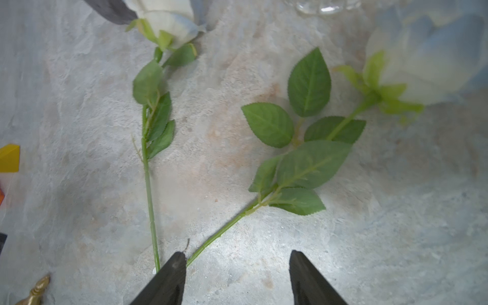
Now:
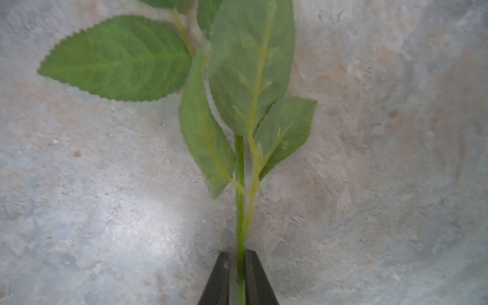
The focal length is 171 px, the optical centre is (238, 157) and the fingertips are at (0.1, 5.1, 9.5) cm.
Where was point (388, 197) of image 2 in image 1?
[410, 198]
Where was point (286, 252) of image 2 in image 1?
[338, 241]
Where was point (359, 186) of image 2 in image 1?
[383, 193]
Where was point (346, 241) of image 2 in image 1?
[382, 232]
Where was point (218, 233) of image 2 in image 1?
[292, 233]
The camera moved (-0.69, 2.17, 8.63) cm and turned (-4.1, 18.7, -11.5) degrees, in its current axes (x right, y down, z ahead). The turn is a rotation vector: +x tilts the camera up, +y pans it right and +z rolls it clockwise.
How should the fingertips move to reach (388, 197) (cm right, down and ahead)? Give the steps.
Match in image 1: (410, 198)
Lens distortion: small
Without the rotation = (410, 198) rotated by (4.1, -18.7, 11.5) degrees = (314, 199)
Disparity in x = 314 − 388 = -74 px
Pixels from centre = 314 − 238 = 76 px
Depth = (focal length × move right − pixels from centre × move ahead) / disparity = (171 × (-0.69) − 76 × 8.63) / (-74) = (-117.99 − 655.88) / (-74) = -773.87 / (-74) = 10.5 cm
Right of the camera ≈ 9.2 cm
Down from the camera ≈ 2.3 cm
From the fingertips = (right, down, depth) − fingertips = (9.2, 2.3, 10.5) − (0.1, 5.1, 9.5) = (9.1, -2.8, 1.0) cm
If I closed now, would that point be between the fingertips? no
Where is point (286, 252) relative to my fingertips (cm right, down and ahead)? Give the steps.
Match in image 1: (338, 241)
Lens distortion: small
Without the rotation = (338, 241) rotated by (4.1, -18.7, 11.5) degrees = (257, 229)
Disparity in x = 257 − 286 = -29 px
Pixels from centre = 257 − 238 = 19 px
Depth = (focal length × move right − pixels from centre × move ahead) / disparity = (171 × (-0.69) − 19 × 8.63) / (-29) = (-117.99 − 163.97) / (-29) = -281.96 / (-29) = 9.7 cm
Right of the camera ≈ 2.7 cm
Down from the camera ≈ 5.0 cm
From the fingertips = (right, down, depth) − fingertips = (2.7, 5.0, 9.7) − (0.1, 5.1, 9.5) = (2.6, -0.1, 0.2) cm
If I closed now, would that point be between the fingertips? maybe
